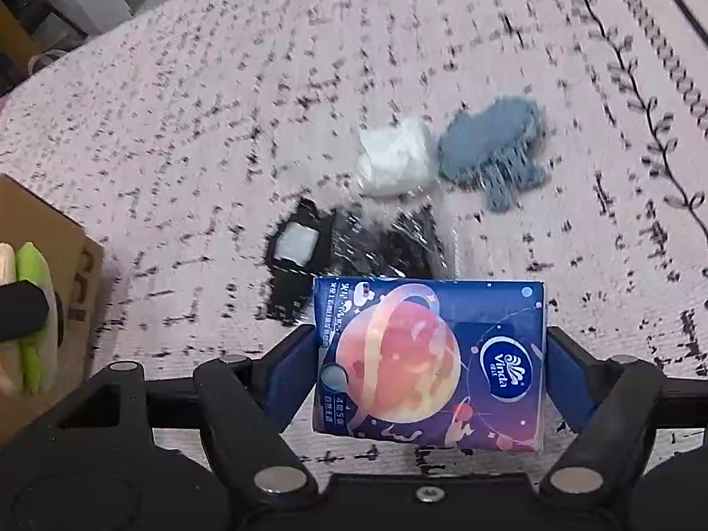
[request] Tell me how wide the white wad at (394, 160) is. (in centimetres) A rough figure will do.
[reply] 4 centimetres
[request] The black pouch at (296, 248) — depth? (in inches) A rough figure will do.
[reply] 10 inches
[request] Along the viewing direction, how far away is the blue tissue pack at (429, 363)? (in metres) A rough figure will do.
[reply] 0.12 metres
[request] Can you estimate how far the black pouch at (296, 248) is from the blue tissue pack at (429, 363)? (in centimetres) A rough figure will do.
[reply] 15 centimetres
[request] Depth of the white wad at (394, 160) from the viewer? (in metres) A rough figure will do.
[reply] 0.26 metres
